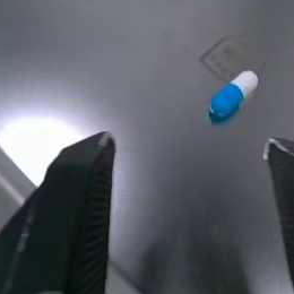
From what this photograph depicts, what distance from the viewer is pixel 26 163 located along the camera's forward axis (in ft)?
0.469

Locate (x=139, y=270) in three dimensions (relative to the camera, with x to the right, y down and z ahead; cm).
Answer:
(-0.2, 3.5, 12.7)

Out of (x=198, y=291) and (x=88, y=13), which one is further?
(x=88, y=13)

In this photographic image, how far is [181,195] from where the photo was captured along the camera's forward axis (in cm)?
13.8

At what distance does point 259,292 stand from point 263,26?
100 millimetres

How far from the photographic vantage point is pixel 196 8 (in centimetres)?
17.5

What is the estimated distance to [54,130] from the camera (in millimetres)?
148

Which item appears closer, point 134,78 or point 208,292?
point 208,292

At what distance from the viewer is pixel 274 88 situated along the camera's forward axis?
0.517ft

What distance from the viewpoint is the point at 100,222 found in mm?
84

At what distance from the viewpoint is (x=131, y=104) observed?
15.3 cm

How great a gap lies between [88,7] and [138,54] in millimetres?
31

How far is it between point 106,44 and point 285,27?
0.233 feet

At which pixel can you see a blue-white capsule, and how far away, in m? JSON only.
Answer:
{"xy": [234, 95], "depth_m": 0.148}

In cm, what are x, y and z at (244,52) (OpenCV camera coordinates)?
(3.7, -3.6, 16.5)

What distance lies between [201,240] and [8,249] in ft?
0.246

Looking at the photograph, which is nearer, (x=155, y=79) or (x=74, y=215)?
(x=74, y=215)

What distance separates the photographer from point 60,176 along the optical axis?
0.080 m
